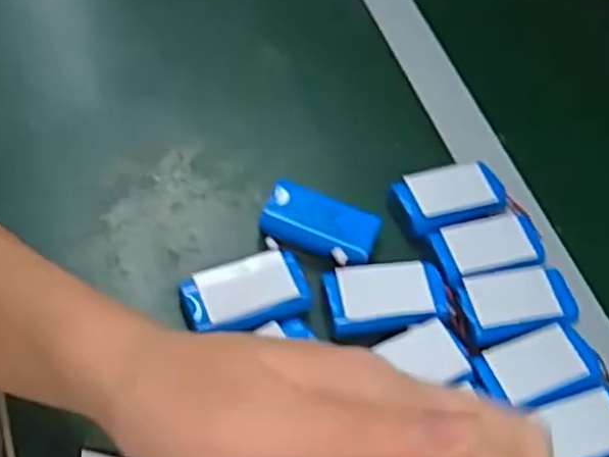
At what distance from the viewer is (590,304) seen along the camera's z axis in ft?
1.456

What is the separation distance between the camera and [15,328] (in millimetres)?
275

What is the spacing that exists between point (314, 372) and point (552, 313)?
0.812 feet

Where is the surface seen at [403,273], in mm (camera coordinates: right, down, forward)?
(56, 26, 427)

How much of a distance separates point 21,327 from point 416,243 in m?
0.242

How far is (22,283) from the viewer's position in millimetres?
284

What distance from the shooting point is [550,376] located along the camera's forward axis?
403 mm

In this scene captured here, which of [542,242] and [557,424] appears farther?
[542,242]

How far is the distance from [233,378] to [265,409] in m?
0.016

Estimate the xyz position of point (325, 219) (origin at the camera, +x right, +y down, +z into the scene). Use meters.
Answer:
(0.012, -0.005, 0.433)

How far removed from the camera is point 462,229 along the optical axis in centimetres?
44.5

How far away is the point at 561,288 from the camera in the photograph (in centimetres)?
43.6

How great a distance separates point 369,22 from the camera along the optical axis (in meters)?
0.592

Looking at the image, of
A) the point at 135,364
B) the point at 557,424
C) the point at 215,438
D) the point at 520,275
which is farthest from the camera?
the point at 520,275

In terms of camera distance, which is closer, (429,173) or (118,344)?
(118,344)

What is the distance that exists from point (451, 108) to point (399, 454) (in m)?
0.380

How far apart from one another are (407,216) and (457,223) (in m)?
0.030

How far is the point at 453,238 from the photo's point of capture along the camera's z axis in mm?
441

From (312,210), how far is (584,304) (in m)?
0.168

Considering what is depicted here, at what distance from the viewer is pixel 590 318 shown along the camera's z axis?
1.426 ft

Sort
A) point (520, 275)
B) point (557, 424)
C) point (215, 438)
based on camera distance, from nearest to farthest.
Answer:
point (215, 438) → point (557, 424) → point (520, 275)

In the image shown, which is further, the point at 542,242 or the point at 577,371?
the point at 542,242

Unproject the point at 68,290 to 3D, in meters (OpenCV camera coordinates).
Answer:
(-0.086, 0.023, 0.277)
